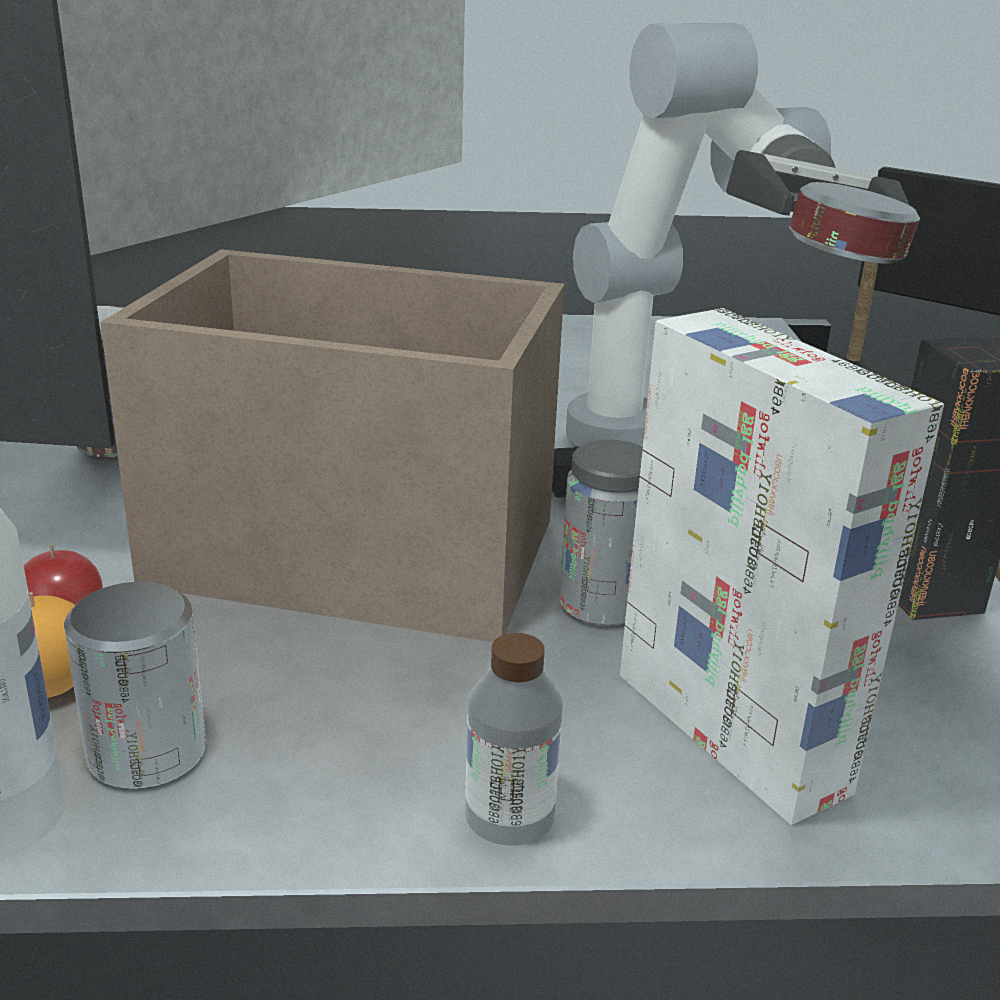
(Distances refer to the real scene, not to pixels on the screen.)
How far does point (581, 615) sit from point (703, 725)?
0.517 ft

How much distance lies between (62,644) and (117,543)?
0.745ft

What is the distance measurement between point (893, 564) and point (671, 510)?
148 mm

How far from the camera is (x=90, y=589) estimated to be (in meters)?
0.851

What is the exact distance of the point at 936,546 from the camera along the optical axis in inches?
35.06

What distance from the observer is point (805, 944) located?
64.35 inches

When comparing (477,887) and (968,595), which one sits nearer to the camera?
(477,887)

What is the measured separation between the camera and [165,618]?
0.692 m

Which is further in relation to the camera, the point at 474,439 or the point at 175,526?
the point at 175,526

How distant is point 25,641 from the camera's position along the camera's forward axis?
0.633 m

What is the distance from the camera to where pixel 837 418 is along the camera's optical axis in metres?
0.605

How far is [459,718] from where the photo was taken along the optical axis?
2.599 ft

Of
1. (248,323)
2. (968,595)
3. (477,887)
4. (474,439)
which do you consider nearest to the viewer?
(477,887)

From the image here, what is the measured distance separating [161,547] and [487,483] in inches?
10.79

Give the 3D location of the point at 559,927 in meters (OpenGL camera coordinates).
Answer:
(0.084, -0.606, -1.646)

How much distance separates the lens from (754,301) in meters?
4.261

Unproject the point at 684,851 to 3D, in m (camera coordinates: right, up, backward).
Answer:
(0.109, -0.209, -0.689)
